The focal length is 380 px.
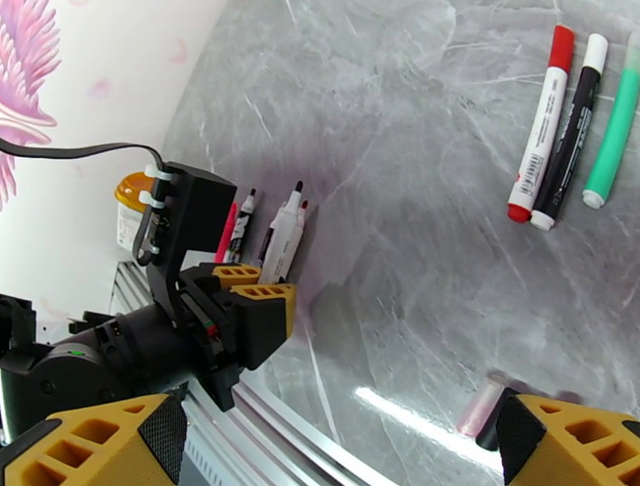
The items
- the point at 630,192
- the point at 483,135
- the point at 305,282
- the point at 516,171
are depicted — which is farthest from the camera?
the point at 305,282

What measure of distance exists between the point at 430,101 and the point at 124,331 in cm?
27.1

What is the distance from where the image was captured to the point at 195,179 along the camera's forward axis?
0.613 feet

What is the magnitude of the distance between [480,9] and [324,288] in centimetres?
27.3

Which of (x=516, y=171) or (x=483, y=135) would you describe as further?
(x=483, y=135)

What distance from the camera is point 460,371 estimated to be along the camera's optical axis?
8.37 inches

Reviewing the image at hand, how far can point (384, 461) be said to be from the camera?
9.11 inches

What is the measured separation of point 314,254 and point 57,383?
0.756 ft

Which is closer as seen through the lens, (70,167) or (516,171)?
(516,171)

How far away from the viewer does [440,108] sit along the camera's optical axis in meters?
0.259

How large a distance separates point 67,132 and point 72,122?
0.021 m

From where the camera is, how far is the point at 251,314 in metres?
0.232

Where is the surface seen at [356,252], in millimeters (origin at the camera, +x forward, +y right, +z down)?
(288, 28, 7)

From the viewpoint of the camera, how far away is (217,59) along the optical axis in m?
0.576

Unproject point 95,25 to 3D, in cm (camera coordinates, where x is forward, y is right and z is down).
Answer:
(53.2, -45.7, -42.7)

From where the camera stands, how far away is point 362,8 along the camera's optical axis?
345 millimetres

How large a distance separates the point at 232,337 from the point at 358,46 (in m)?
0.293

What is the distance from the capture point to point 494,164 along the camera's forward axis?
0.730 feet

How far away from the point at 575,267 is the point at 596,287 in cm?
1.8

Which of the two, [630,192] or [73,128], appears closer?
[630,192]

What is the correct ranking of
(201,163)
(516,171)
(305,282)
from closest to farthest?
(516,171) → (305,282) → (201,163)

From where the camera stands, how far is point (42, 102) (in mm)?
518

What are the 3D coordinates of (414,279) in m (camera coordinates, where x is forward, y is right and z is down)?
(0.250, 0.064, 0.025)
